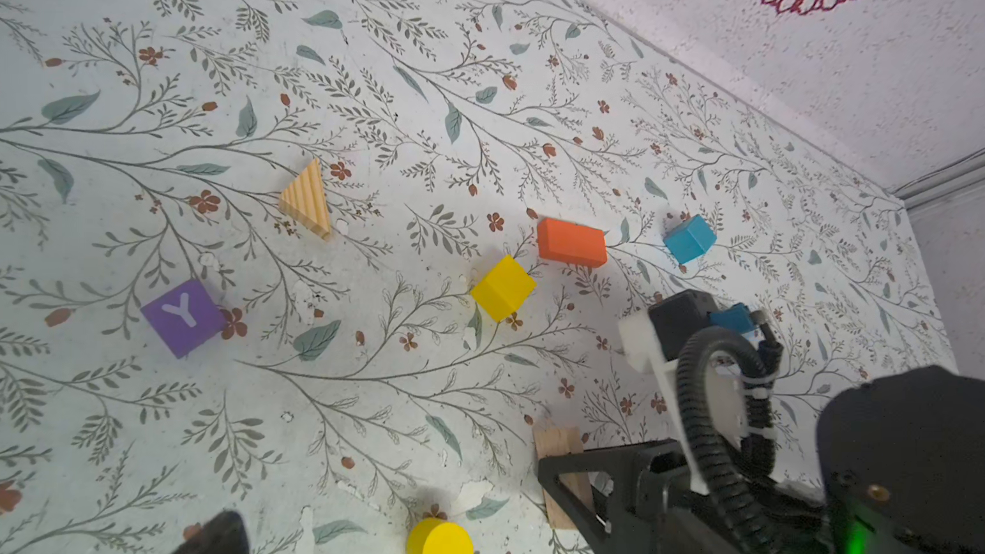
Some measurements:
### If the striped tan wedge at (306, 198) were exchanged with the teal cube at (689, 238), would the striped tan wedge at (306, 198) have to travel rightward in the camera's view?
yes

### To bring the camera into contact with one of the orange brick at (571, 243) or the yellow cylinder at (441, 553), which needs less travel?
the yellow cylinder

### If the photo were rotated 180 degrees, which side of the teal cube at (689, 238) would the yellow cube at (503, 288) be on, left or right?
right

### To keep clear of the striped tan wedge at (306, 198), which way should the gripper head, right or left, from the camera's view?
right

